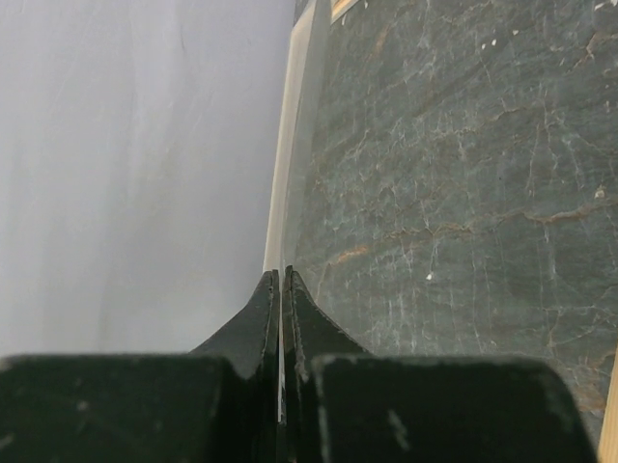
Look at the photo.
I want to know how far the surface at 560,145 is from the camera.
18.1 cm

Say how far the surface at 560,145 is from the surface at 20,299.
66.3 cm

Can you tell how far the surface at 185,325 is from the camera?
65.5 cm

